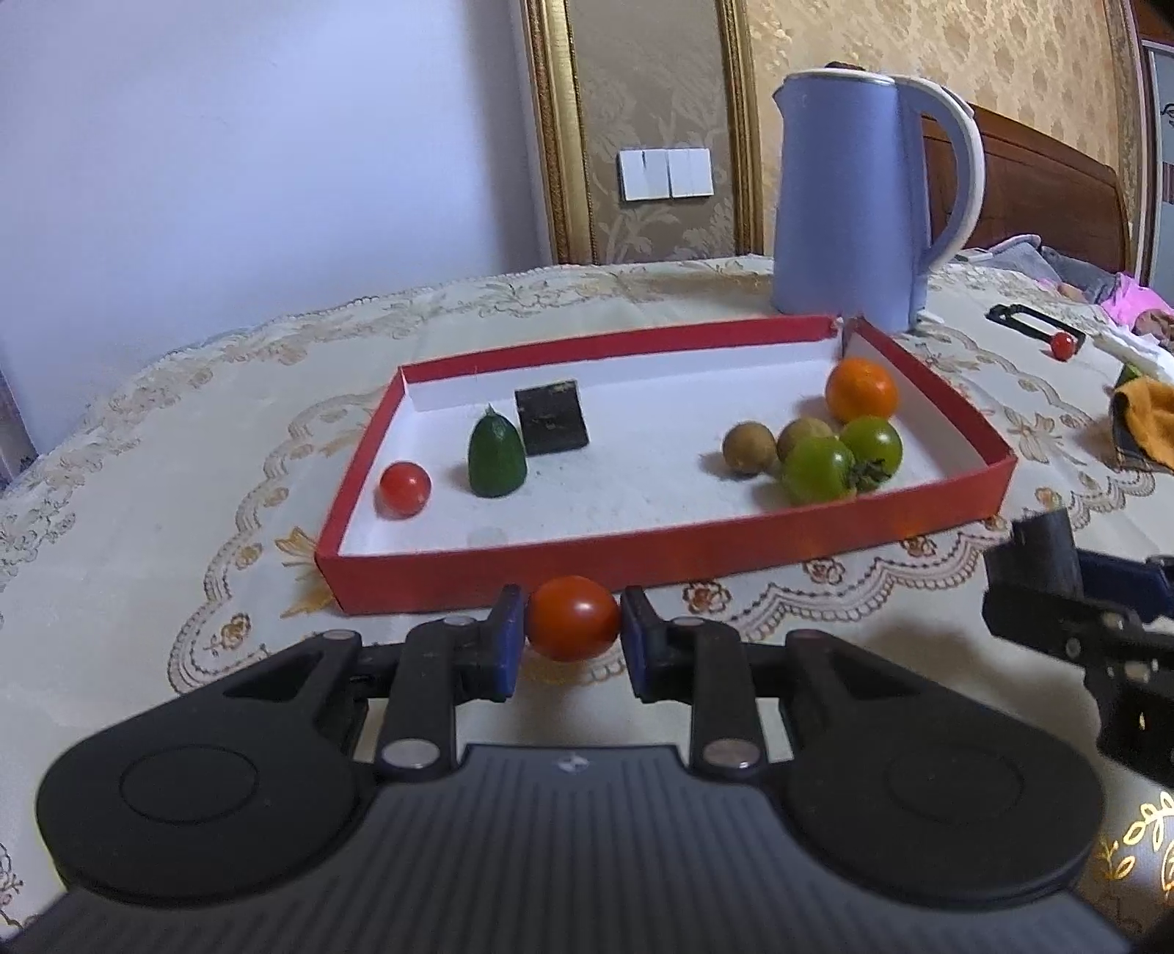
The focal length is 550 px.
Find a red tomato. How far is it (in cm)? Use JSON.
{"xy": [573, 618], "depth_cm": 13.2}
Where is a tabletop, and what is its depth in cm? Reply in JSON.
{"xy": [183, 470], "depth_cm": 33.6}
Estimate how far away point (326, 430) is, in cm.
35.5
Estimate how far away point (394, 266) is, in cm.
89.2
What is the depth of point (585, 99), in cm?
75.4
